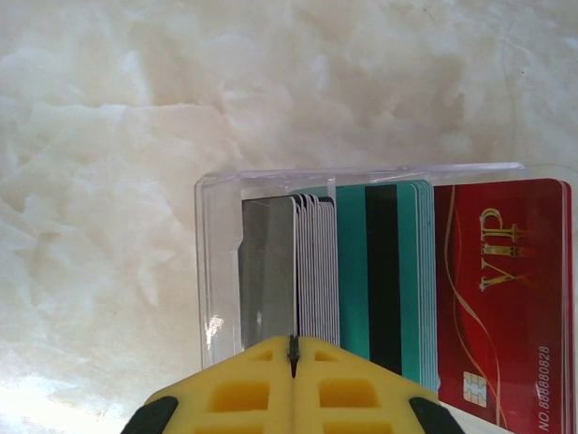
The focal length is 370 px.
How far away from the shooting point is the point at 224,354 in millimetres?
173

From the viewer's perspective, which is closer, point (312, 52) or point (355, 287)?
point (355, 287)

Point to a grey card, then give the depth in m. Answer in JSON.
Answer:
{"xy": [267, 271], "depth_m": 0.127}

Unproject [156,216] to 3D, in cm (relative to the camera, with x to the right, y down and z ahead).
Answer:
(-6.0, 0.0, 16.8)

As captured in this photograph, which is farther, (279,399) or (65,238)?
(65,238)

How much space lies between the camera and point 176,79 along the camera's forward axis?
0.555 feet

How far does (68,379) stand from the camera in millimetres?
163

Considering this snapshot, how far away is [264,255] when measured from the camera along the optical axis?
12.9 centimetres

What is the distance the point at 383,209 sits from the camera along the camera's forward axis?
12.9cm

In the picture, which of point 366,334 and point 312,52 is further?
point 312,52

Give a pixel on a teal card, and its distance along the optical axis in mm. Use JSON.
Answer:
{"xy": [382, 271], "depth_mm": 130}

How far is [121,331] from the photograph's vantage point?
0.17 meters

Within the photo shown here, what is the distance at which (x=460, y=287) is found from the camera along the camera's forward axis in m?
0.14

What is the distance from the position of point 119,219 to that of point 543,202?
165 mm

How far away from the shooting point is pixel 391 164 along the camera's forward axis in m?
0.18

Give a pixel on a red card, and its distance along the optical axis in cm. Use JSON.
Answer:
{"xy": [503, 299], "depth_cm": 12.4}

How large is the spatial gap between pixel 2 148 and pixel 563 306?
22.1cm

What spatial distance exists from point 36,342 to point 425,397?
6.64 inches

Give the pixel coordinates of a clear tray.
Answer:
(219,261)

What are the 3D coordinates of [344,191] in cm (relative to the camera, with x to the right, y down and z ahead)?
(2.1, -1.0, 14.0)

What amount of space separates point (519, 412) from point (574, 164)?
0.490ft
